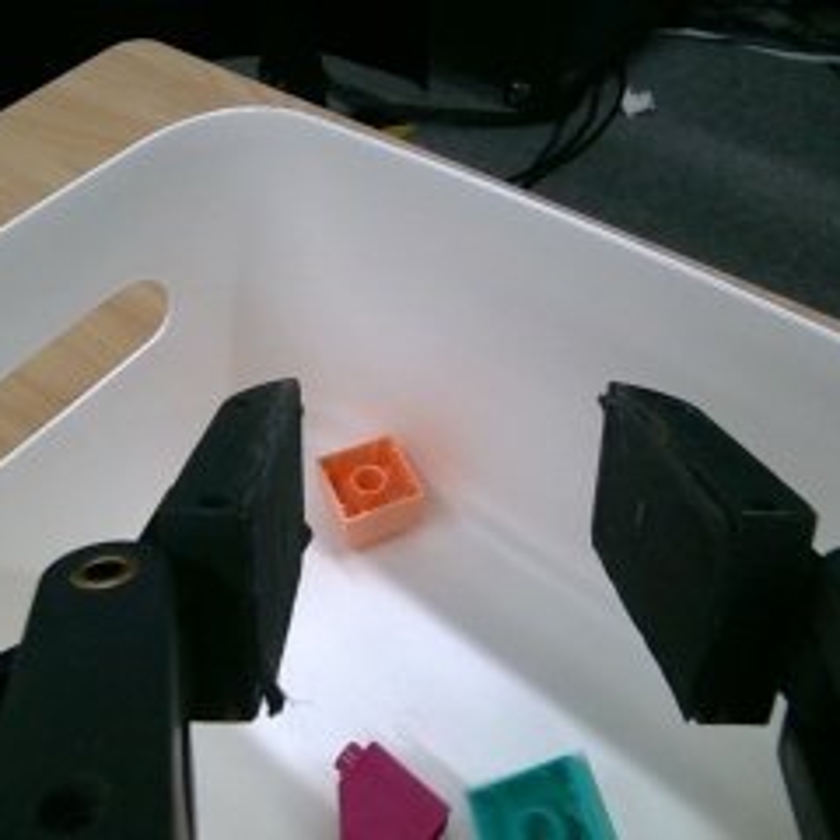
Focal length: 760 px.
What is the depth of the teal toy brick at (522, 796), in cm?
22.3
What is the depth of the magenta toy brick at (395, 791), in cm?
21.6
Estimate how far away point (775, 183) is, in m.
1.419
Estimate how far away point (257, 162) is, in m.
0.228
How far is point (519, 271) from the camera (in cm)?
20.1
